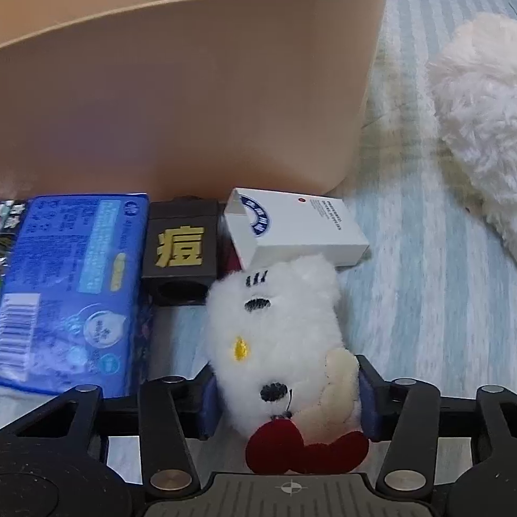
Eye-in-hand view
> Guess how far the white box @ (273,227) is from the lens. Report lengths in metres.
Its depth is about 0.159 m.
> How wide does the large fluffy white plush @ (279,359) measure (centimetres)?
Best guess: 4.4 cm.
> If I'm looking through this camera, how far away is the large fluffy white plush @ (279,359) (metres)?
Around 0.125 m.
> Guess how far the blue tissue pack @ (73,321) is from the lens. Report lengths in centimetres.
Looks like 13.7 cm.
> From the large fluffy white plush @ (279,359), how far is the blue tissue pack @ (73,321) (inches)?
Roughly 3.2 in in a straight line.
